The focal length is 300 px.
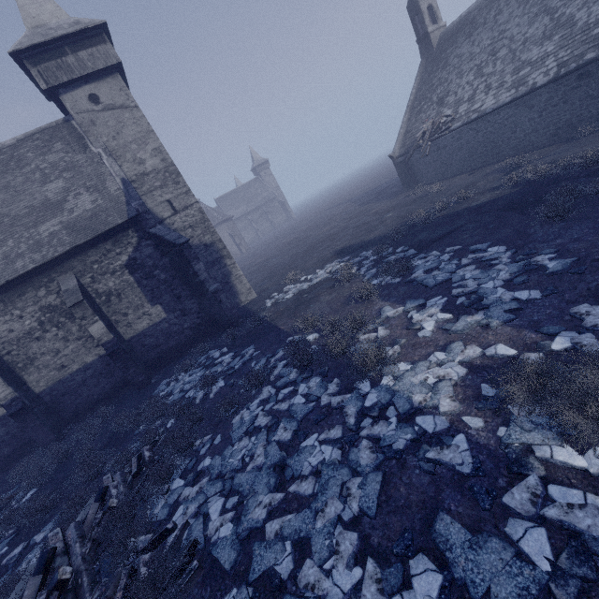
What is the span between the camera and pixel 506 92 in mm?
16062

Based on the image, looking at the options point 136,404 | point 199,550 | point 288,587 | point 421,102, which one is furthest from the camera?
point 421,102

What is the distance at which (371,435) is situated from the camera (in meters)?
5.02

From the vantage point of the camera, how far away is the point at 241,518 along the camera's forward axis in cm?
486

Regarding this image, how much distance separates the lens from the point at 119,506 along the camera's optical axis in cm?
608

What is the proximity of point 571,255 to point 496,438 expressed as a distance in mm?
5143

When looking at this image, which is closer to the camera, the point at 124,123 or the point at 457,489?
the point at 457,489

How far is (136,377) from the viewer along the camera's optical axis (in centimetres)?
1388

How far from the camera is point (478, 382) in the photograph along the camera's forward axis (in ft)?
16.2

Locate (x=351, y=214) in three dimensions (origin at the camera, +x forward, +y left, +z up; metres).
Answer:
(29.88, -5.18, 8.45)

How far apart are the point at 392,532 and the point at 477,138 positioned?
21.8 meters

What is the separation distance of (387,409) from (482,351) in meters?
2.01

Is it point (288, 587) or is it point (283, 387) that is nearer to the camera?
point (288, 587)

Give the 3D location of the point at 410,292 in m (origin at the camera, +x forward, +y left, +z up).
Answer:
(8.95, -3.32, 0.21)

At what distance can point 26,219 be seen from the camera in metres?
13.7

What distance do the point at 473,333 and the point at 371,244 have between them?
10.6m

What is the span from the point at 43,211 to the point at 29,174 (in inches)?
92.3

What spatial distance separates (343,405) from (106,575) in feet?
16.3

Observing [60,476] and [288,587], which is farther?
[60,476]

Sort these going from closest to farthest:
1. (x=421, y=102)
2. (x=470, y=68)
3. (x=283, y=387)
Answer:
(x=283, y=387) < (x=470, y=68) < (x=421, y=102)

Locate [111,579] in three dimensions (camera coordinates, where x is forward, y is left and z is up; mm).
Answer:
(4988, 3125, -4669)

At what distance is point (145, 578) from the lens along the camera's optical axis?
4.49 metres

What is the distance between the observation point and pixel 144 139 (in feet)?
52.1
